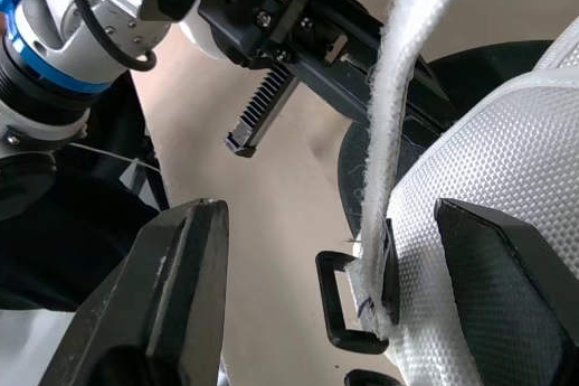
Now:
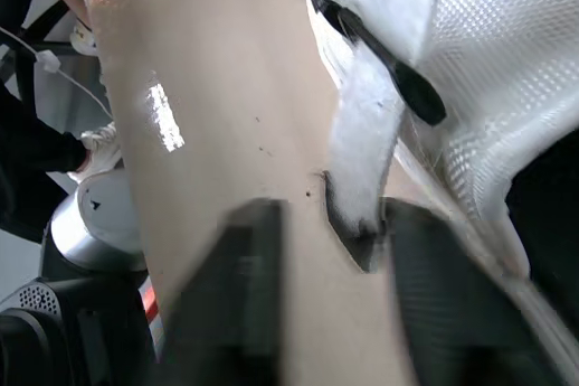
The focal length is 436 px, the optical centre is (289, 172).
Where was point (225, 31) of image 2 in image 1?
[280, 231]
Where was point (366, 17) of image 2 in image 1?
moved
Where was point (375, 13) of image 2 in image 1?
moved
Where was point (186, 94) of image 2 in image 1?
[257, 302]
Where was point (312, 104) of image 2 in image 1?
hidden
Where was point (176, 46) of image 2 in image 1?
[242, 247]
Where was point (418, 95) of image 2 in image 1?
on the gripper
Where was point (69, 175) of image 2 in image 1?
hidden
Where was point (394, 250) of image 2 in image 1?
on the gripper
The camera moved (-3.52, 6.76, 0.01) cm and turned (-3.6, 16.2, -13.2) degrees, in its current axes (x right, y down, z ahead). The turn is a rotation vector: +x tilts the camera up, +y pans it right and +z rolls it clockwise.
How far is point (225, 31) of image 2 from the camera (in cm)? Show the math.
In image 1: (280, 231)
Lens distortion: small
Without the rotation = (280, 231) rotated by (3.6, -16.2, 13.2) degrees = (143, 187)
Parallax in y = 187 − 31 = 156 px
Pixels from centre = 187 − 172 = 15 px
Depth = (focal length × move down − pixels from centre × move ahead) ÷ parallax = (436 × 6.76 − 15 × 0.01) ÷ 156 = (2947.36 − 0.15) ÷ 156 = 2947.21 ÷ 156 = 18.9 cm
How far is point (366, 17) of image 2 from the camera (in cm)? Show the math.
In image 1: it moved, so can't triangulate
Estimated depth ≈ 7.5 cm
